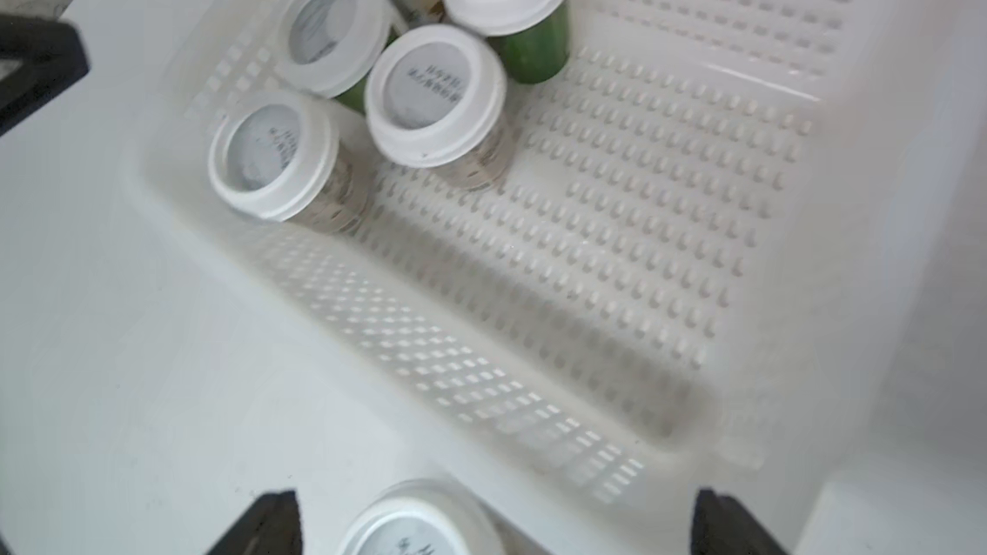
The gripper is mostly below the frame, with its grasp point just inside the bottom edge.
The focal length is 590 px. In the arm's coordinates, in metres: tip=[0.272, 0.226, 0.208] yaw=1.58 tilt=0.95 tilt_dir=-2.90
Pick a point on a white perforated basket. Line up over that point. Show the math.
White perforated basket: pixel (682, 171)
Going straight down, the gripper lands at: (585, 515)
Error right in the image ~ 0.046 m
Error up in the image ~ 0.154 m
Image right, in the arm's axes = (cos(yaw), sin(yaw)) = (cos(1.58), sin(1.58)) = (-0.009, 1.000)
Image up, in the arm's axes = (-sin(yaw), cos(yaw)) = (-1.000, -0.009)
Move = error right * image right + error up * image up = 0.046 * (-0.009, 1.000) + 0.154 * (-1.000, -0.009) = (-0.154, 0.045) m
Target = tip + move = (0.272, 0.226) + (-0.154, 0.045) = (0.118, 0.271) m
Length of the move = sqrt((-0.154)**2 + 0.045**2) = 0.160 m
Lined up before moving (within 0.02 m)? 0.160 >= 0.02, so no
